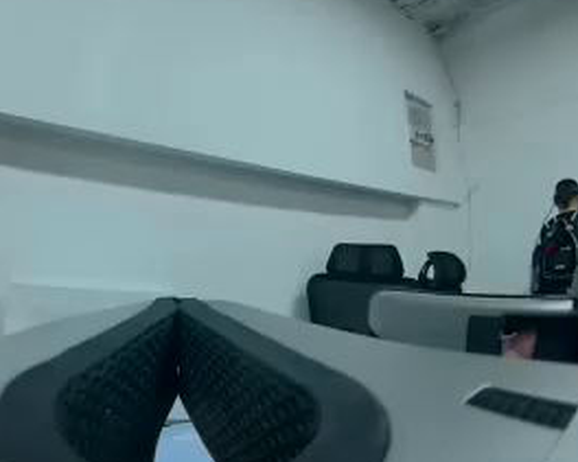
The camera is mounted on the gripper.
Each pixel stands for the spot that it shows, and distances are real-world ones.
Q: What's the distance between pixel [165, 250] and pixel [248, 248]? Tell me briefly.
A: Roughly 0.41 meters.
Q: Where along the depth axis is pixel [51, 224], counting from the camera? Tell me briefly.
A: 0.98 meters, roughly.
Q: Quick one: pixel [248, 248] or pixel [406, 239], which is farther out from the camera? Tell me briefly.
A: It would be pixel [406, 239].
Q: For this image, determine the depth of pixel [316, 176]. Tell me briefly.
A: Its depth is about 1.65 meters.
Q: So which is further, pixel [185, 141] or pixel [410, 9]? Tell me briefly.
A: It's pixel [410, 9].
